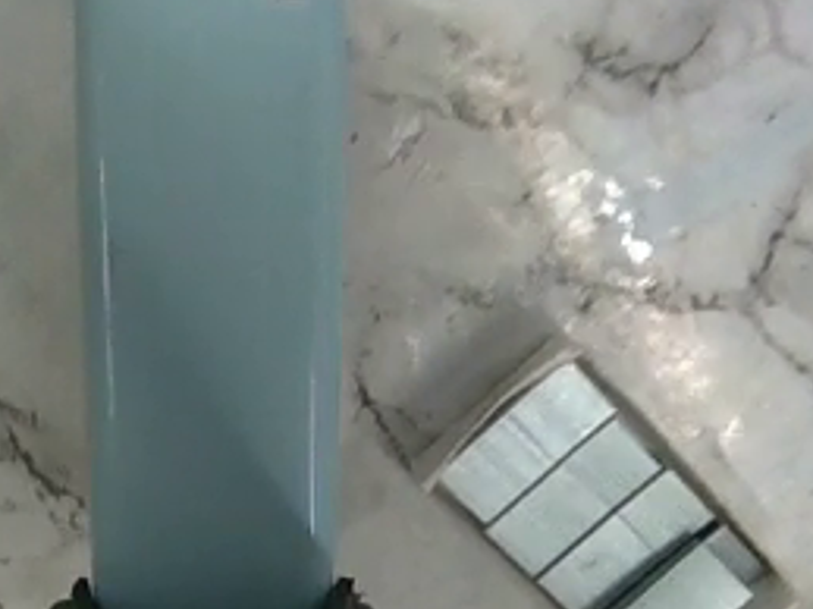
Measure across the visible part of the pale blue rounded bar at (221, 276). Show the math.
Actual size ≈ 2.6 cm
Edges: (85, 279), (339, 275)
Size in pixels = √((339 − 85)² + (279 − 275)²) = 254 px
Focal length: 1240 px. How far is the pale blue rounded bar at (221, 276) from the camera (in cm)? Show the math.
Depth = focal length × actual size / size in pixels = 1240 × 2.6 / 254 = 12.7 cm
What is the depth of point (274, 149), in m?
0.12
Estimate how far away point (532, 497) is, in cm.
18.7
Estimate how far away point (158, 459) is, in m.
0.13
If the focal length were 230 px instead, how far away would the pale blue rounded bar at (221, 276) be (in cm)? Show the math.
Depth = focal length × actual size / size in pixels = 230 × 2.6 / 254 = 2.4 cm
